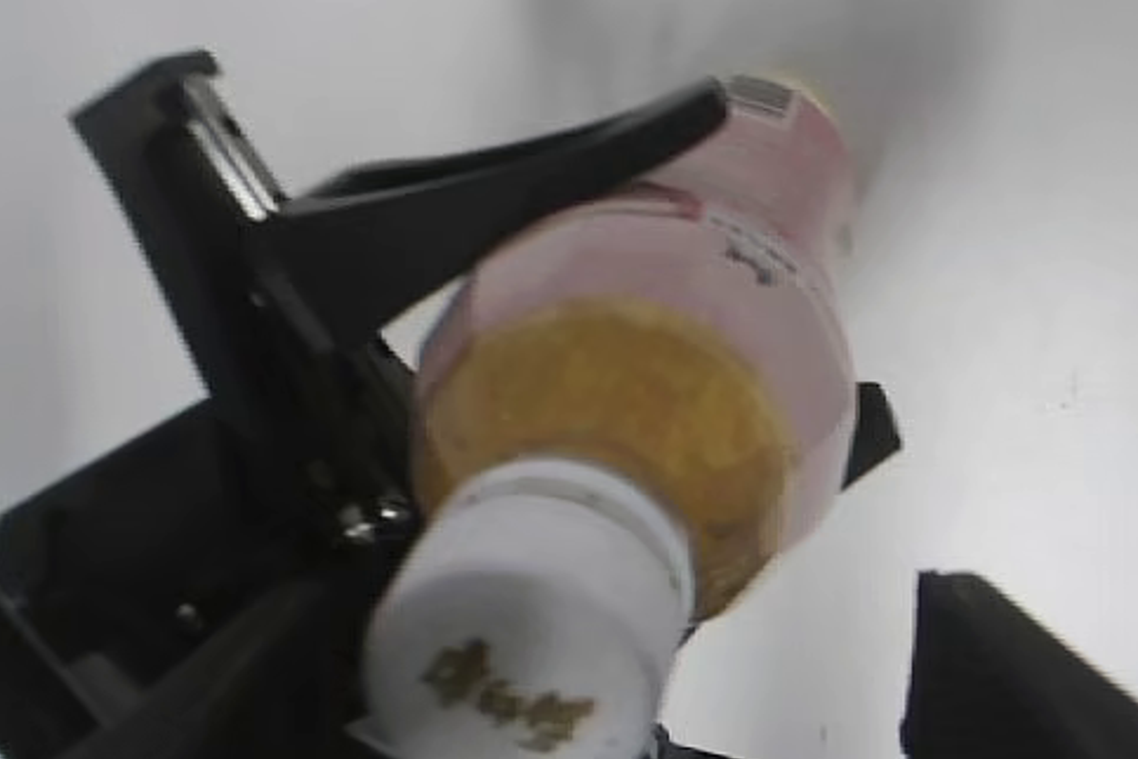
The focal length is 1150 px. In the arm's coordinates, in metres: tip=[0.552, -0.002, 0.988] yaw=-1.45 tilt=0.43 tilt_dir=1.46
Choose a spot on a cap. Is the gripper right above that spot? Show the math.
Cap: pixel (524, 635)
Where the gripper would land: (626, 657)
Gap right in the image ≈ -0.009 m
Gap up in the image ≈ 0.003 m
Image right, in the arm's axes = (cos(yaw), sin(yaw)) = (cos(-1.45), sin(-1.45)) = (0.121, -0.993)
Image up, in the arm's axes = (-sin(yaw), cos(yaw)) = (0.993, 0.121)
Move = gap right * image right + gap up * image up = -0.009 * (0.121, -0.993) + 0.003 * (0.993, 0.121) = (0.002, 0.009) m
Goal = tip + move = (0.552, -0.002) + (0.002, 0.009) = (0.554, 0.007) m
Length of the move = sqrt(0.002^2 + 0.009^2) = 0.009 m
Lined up (within 0.02 m)? 0.009 < 0.02, so yes
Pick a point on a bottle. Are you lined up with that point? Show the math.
Bottle: pixel (639, 385)
Where the gripper would land: (626, 657)
Gap right in the image ≈ -0.012 m
Gap up in the image ≈ 0.019 m
Image right, in the arm's axes = (cos(yaw), sin(yaw)) = (cos(-1.45), sin(-1.45)) = (0.121, -0.993)
Image up, in the arm's axes = (-sin(yaw), cos(yaw)) = (0.993, 0.121)
Move = gap right * image right + gap up * image up = -0.012 * (0.121, -0.993) + 0.019 * (0.993, 0.121) = (0.017, 0.014) m
Goal = tip + move = (0.552, -0.002) + (0.017, 0.014) = (0.569, 0.012) m
Length of the move = sqrt(0.017^2 + 0.014^2) = 0.022 m
Lined up (within 0.02 m)? 0.022 >= 0.02, so no
